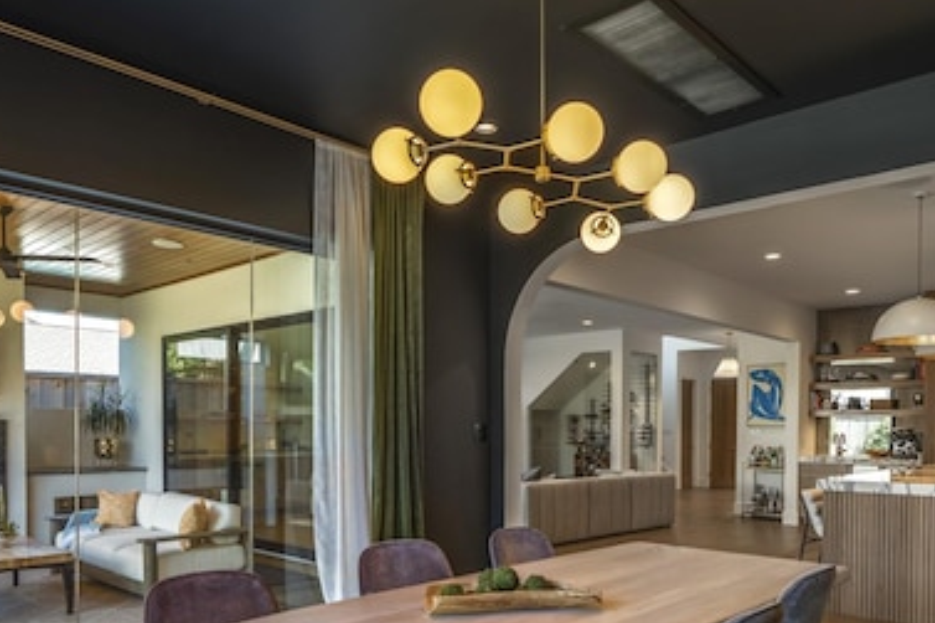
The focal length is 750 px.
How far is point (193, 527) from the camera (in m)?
4.59
